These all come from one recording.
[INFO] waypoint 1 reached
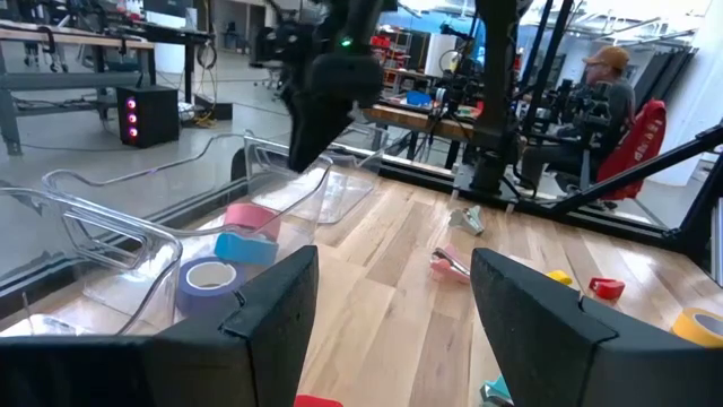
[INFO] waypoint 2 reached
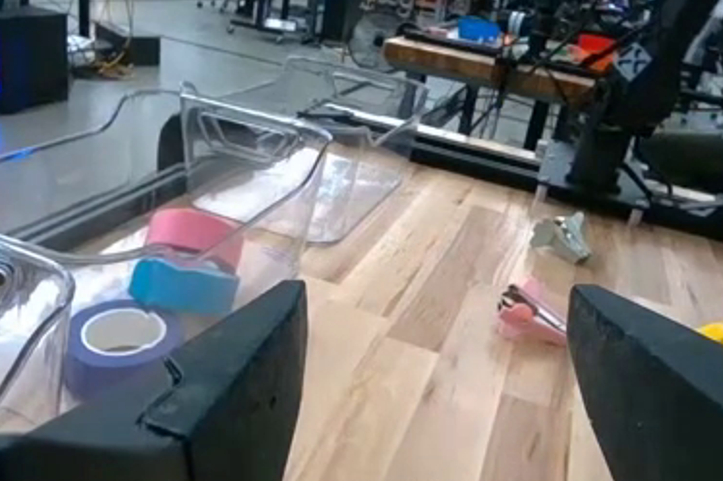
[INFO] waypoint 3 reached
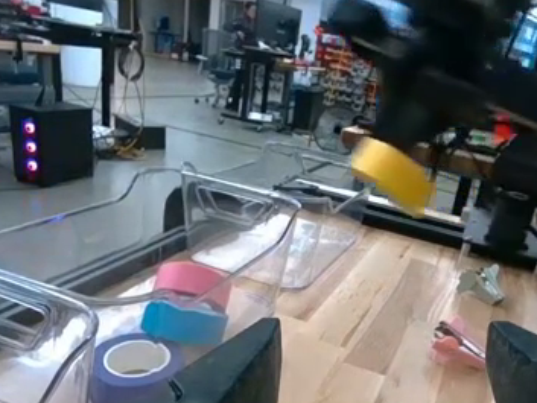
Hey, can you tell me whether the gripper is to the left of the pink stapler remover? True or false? True.
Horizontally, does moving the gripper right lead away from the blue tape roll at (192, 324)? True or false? True.
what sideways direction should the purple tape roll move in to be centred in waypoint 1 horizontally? Right.
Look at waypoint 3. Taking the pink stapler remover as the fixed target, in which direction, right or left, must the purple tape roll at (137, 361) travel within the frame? Right.
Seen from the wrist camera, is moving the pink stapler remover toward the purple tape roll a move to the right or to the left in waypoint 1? Left.
